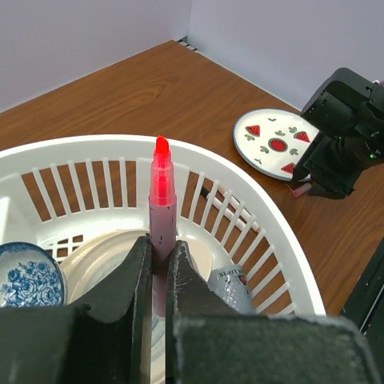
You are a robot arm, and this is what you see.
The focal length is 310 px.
How much is the distance from the red pen @ [162, 195] to the point at [145, 90], in inches? around 25.9 inches
how much further back is the point at [64, 282] compared to the red pen @ [162, 195]
Report lengths in inches. around 8.4 inches
Please determine how far apart the point at [22, 295] and the point at [160, 24] are. Report lengths in inches. around 29.0 inches
What's the as-the-crow-flies distance from the point at [349, 26] to the point at [64, 282], in inches? around 27.7 inches
distance from the point at [337, 88] to the point at [191, 130], in inches? around 13.6 inches
Tell me how much more distant the point at [191, 130] is than the point at [22, 295]. Report lengths in inches. around 11.3 inches
Checking: how far is the point at [145, 90] from my camera right now, in inches? around 28.4 inches
